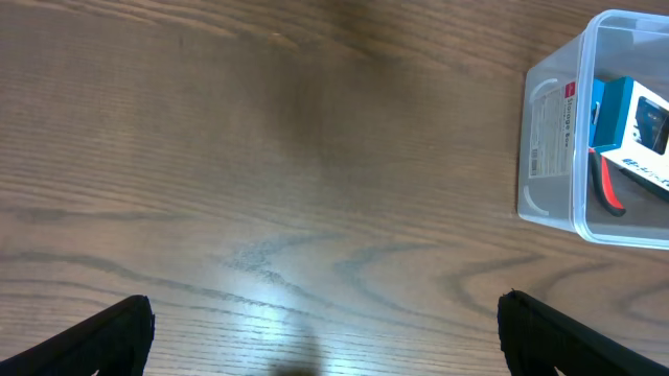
Of the container @ x=550, y=137 and the spot at x=608, y=299, the one farther from the camera is the spot at x=608, y=299.
The estimated depth of the blue box @ x=640, y=121 from the camera is 12.6 in.
As for the spot at x=613, y=169 and the spot at x=36, y=109, the farther away is the spot at x=613, y=169.
The Euclidean distance from the container @ x=550, y=137 to the blue box @ x=640, y=121 measures 3.8 in.
The spot at x=613, y=169 and the spot at x=81, y=280 are 22.1 in apart.
